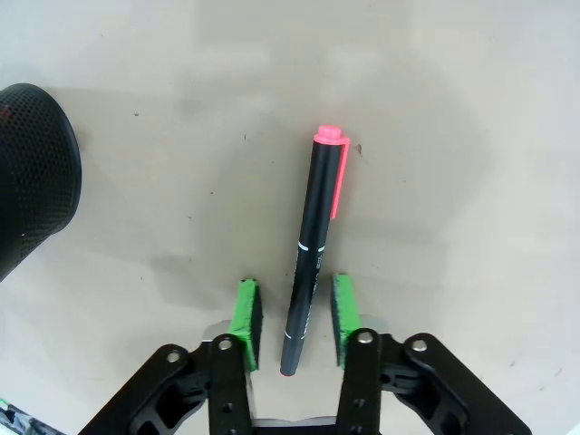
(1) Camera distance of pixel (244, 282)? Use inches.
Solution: 5.6 in.
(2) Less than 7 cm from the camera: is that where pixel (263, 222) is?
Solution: No.
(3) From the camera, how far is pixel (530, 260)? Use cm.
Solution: 14.2 cm.
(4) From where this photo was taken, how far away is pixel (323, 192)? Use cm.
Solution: 11.9 cm.
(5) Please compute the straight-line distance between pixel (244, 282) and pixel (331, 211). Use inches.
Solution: 2.0 in.
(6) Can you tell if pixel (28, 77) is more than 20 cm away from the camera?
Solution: No.
